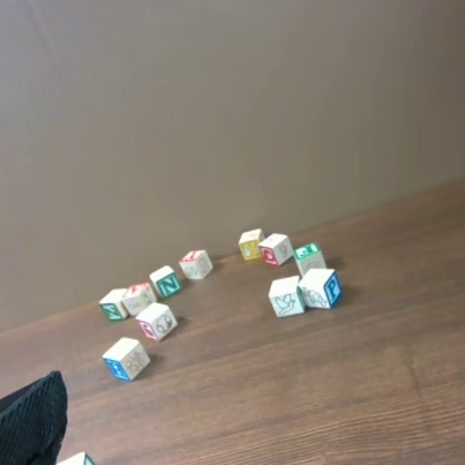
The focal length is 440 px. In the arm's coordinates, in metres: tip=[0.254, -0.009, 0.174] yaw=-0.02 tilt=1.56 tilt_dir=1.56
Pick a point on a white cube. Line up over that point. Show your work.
White cube: pixel (127, 360)
Going straight down, the gripper lands: below the picture
Gap right in the picture: about -0.222 m
Gap up in the picture: about 0.276 m
Picture right, in the arm's axes = (cos(yaw), sin(yaw)) = (cos(-0.02), sin(-0.02)) = (1.000, -0.020)
Picture up, in the arm's axes = (-sin(yaw), cos(yaw)) = (0.020, 1.000)
Move = gap right * picture right + gap up * picture up = -0.222 * (1.000, -0.020) + 0.276 * (0.020, 1.000) = (-0.216, 0.280) m
Goal = tip + move = (0.254, -0.009) + (-0.216, 0.280) = (0.038, 0.271) m
Length of the move = sqrt((-0.216)^2 + 0.280^2) = 0.354 m
Lined up before moving (within 0.02 m)? 0.354 >= 0.02, so no
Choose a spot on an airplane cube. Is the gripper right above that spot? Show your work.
Airplane cube: pixel (318, 283)
Going straight down, the gripper lands: below the picture
Gap right in the picture: about -0.014 m
Gap up in the picture: about 0.306 m
Picture right, in the arm's axes = (cos(yaw), sin(yaw)) = (cos(-0.02), sin(-0.02)) = (1.000, -0.020)
Picture up, in the arm's axes = (-sin(yaw), cos(yaw)) = (0.020, 1.000)
Move = gap right * picture right + gap up * picture up = -0.014 * (1.000, -0.020) + 0.306 * (0.020, 1.000) = (-0.008, 0.306) m
Goal = tip + move = (0.254, -0.009) + (-0.008, 0.306) = (0.246, 0.297) m
Length of the move = sqrt((-0.008)^2 + 0.306^2) = 0.306 m
Lined up (within 0.02 m)? 0.306 >= 0.02, so no
